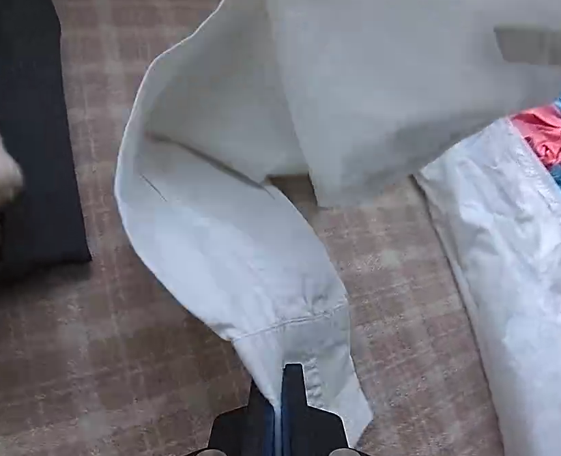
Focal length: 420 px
Okay, the surface at 303,445 versus the surface at 540,222: which one's closer to the camera? Answer: The surface at 303,445.
Okay, the surface at 411,207 versus the surface at 46,186: which one's closer to the camera? Answer: The surface at 46,186.
Okay, the surface at 72,394 versus the surface at 149,214: which one's closer to the camera? Answer: The surface at 149,214.
I want to know how far the surface at 486,140 is from the camera. Answer: 36.8 cm.
